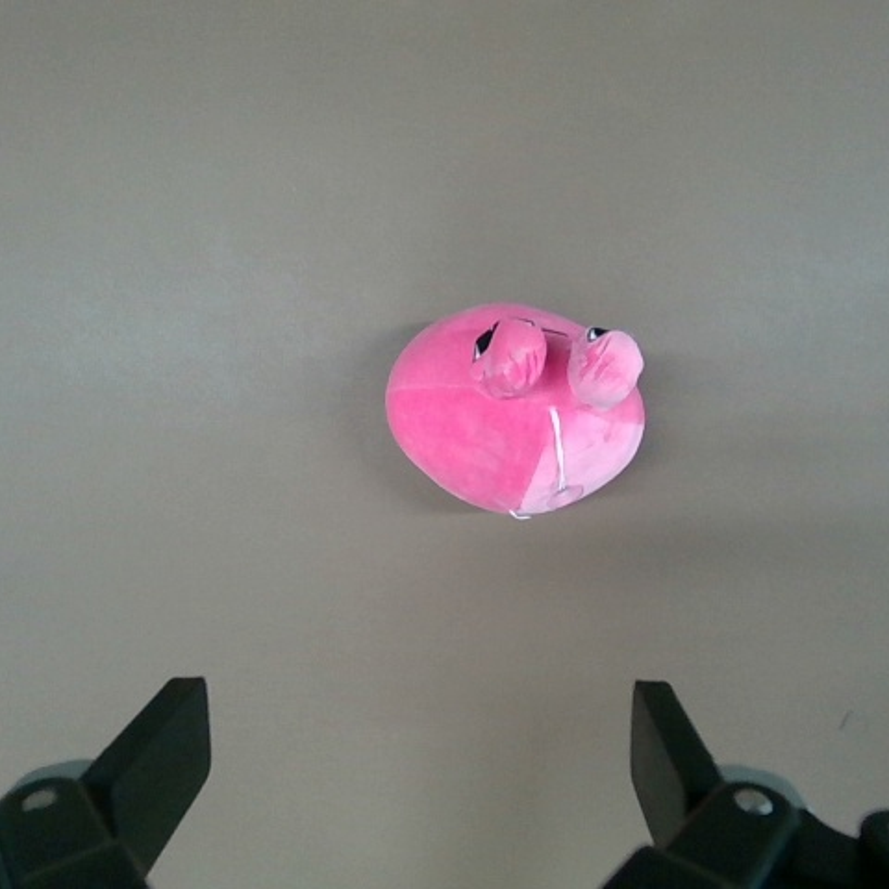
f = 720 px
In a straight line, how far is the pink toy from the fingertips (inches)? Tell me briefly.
Measured from the fingertips, the pink toy is 12.7 in away.
